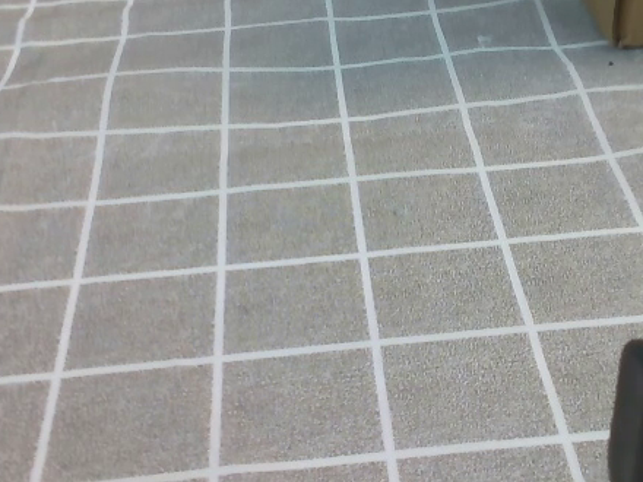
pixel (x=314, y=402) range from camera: 26 centimetres
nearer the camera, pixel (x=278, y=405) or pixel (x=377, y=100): pixel (x=278, y=405)
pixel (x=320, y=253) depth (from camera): 30 centimetres
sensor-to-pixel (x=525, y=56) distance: 38 centimetres
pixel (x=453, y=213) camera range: 31 centimetres
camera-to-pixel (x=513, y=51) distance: 38 centimetres
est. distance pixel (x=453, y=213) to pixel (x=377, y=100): 8 centimetres
